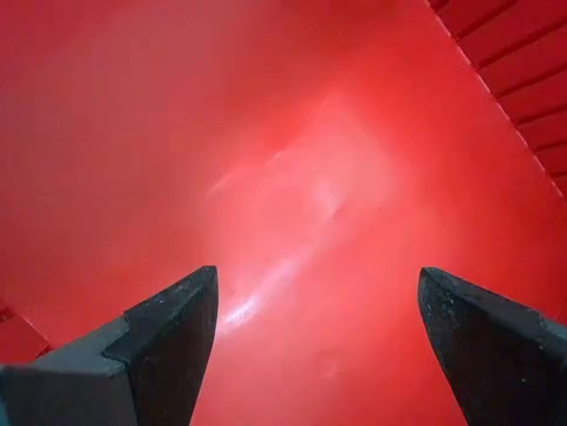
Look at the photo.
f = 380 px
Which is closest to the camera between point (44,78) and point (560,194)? point (44,78)
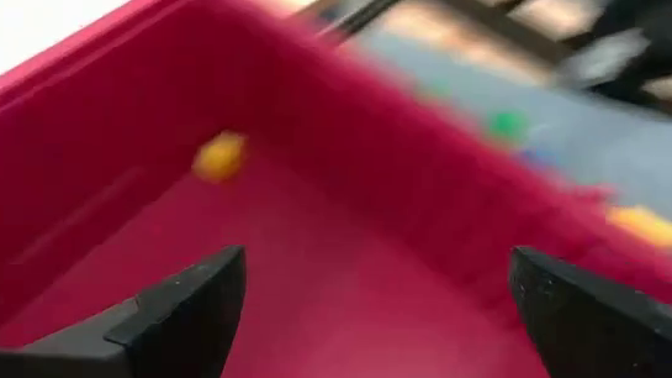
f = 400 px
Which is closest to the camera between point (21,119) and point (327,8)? point (21,119)
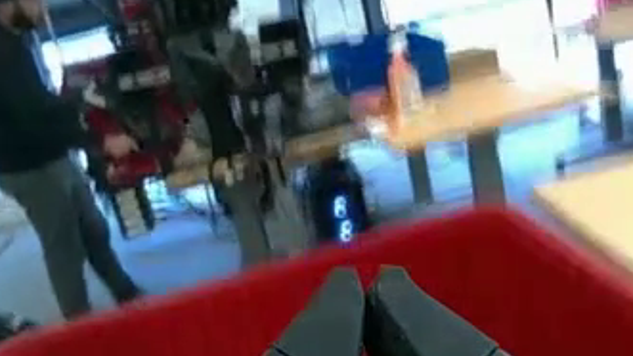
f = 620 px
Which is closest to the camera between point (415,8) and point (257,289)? point (257,289)
